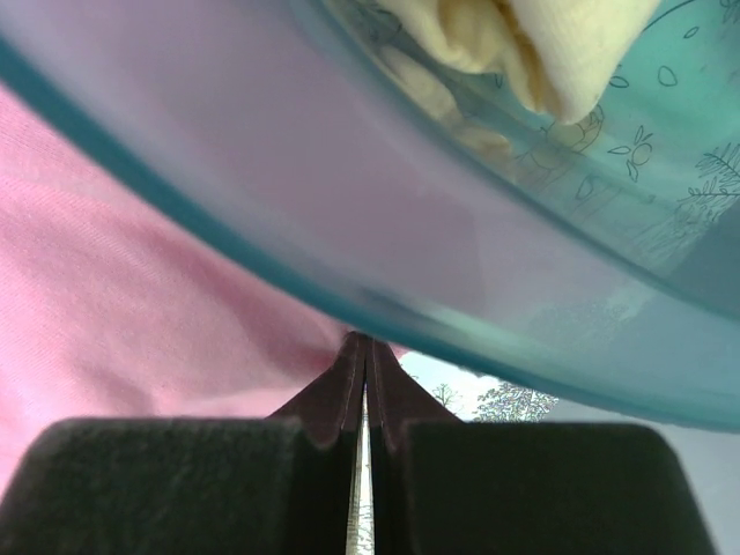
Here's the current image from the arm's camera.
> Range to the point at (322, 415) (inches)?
3.2 in
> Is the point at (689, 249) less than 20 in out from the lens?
Yes
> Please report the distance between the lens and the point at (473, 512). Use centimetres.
3.0 cm
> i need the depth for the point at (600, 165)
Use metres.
0.139 m
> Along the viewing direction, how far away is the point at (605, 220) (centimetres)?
15.3 cm
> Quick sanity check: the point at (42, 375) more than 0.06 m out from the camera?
Yes
